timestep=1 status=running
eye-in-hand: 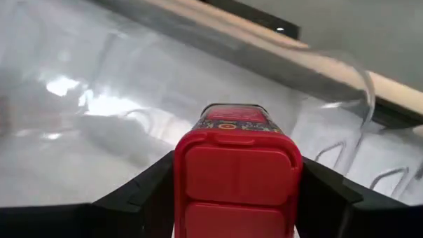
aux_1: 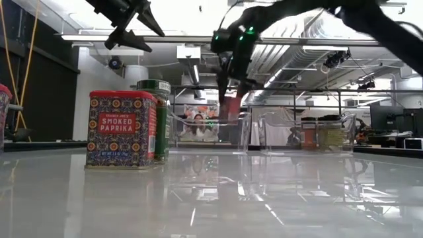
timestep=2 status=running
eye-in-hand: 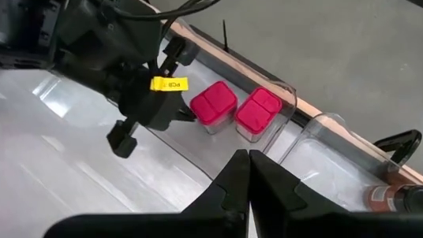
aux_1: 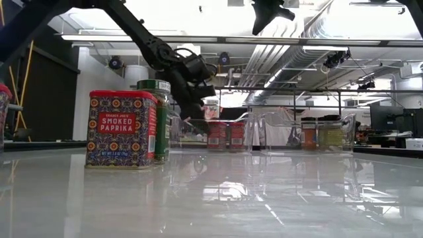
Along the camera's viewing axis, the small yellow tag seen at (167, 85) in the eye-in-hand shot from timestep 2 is 28cm out.
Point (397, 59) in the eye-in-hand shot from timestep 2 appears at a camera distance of 135cm.
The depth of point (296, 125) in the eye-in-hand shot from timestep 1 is 24cm.
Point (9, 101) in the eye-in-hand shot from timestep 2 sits 52cm from the camera.
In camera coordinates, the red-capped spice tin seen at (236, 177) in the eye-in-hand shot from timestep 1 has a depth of 8cm.
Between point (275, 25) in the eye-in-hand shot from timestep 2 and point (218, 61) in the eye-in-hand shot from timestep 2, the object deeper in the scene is point (275, 25) in the eye-in-hand shot from timestep 2.
